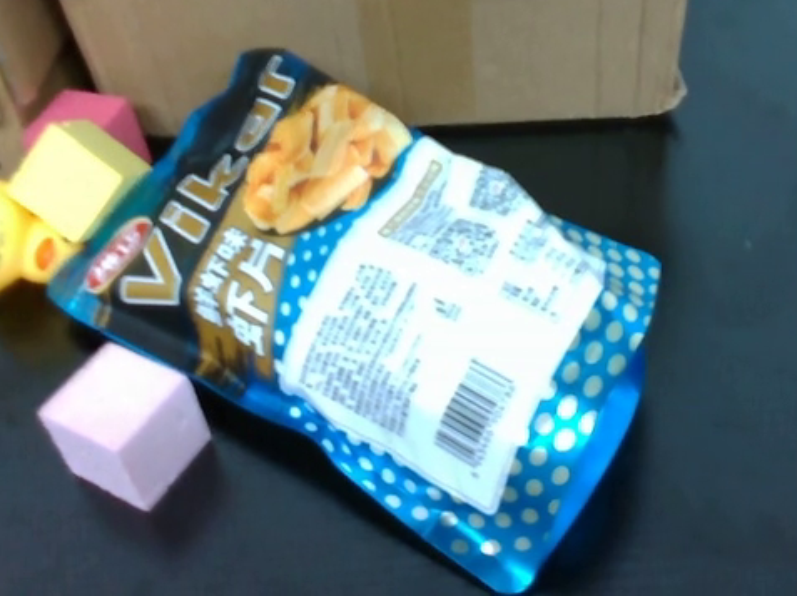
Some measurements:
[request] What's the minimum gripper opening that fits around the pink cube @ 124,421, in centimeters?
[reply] 5.1
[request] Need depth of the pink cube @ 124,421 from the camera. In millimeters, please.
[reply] 342
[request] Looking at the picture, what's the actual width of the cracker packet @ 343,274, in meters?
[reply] 0.113
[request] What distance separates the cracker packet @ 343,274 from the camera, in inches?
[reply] 13.4
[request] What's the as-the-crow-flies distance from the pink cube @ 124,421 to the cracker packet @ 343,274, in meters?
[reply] 0.088
